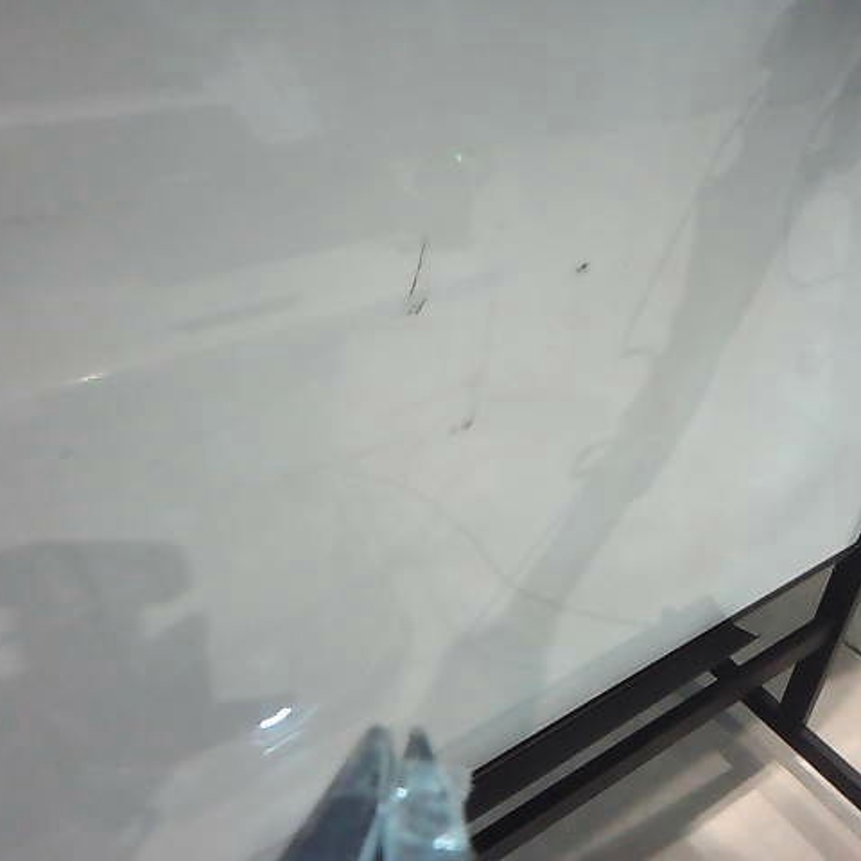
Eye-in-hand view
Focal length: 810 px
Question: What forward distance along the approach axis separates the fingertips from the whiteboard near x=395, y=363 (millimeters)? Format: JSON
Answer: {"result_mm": 348}

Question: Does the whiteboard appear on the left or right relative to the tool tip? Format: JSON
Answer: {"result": "left"}

